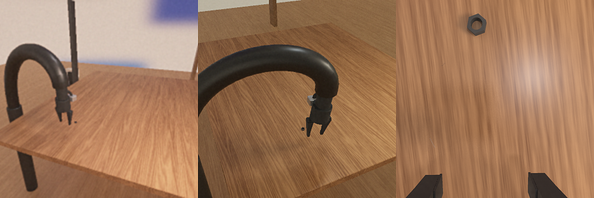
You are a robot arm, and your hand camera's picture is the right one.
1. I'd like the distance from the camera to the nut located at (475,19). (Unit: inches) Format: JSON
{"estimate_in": 6.0}
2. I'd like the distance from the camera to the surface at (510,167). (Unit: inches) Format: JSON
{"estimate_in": 6.3}
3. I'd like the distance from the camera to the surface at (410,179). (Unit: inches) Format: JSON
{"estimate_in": 6.4}
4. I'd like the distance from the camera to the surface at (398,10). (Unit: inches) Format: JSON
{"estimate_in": 6.2}
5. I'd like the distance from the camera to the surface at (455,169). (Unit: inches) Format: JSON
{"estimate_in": 6.3}
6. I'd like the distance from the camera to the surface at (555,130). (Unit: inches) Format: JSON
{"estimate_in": 6.2}
